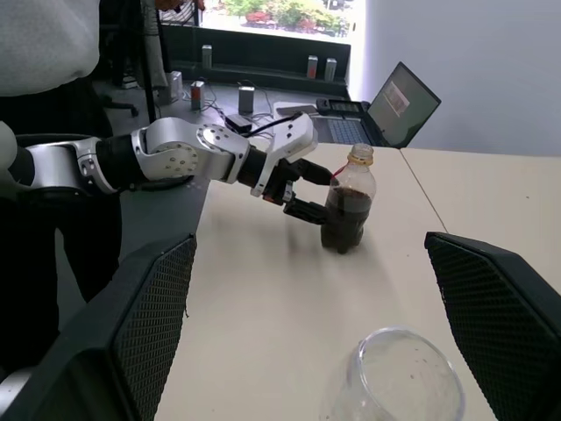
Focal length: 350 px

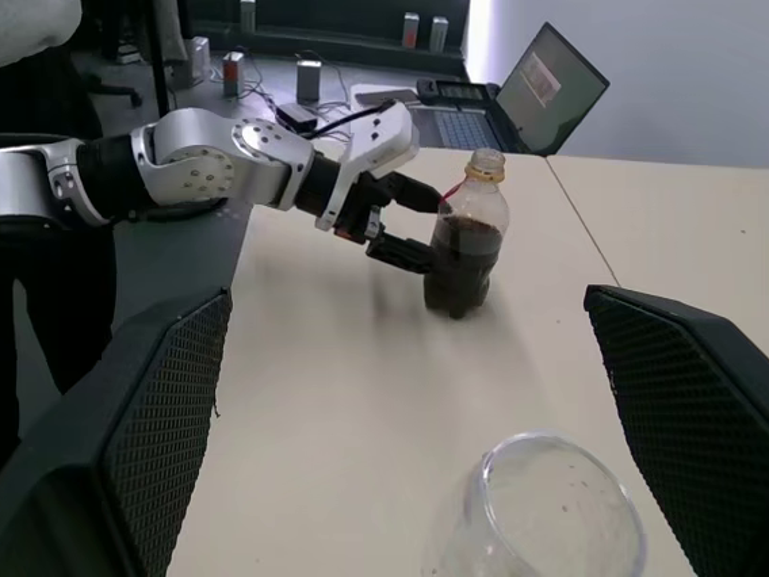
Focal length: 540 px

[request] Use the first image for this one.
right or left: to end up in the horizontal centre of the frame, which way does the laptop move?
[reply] Left.
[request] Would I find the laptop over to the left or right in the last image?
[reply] Right.
